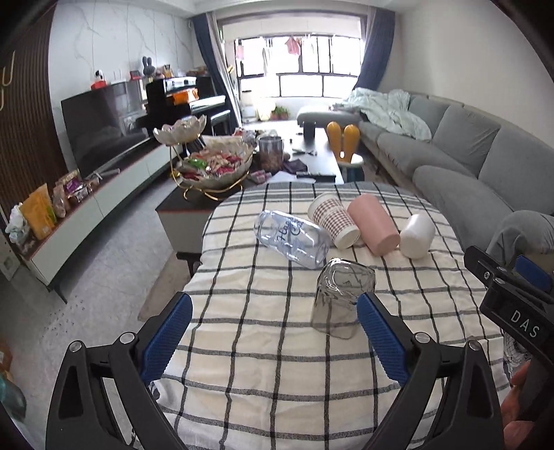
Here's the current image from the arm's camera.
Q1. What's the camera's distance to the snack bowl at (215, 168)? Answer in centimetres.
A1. 70.9 centimeters

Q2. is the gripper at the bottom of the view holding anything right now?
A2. no, its jaws are open and it doesn't seem to be holding anything.

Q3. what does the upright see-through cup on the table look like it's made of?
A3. it looks like clear glass or maybe clear plastic.

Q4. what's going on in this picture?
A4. a living room with a grey sofa, a tv and a big window, seen over a cloth-covered table with a few cups and glasses on it, with black and blue grippers in the foreground.

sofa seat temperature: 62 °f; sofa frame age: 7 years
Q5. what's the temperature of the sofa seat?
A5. the sofa seat is at 62 °f.

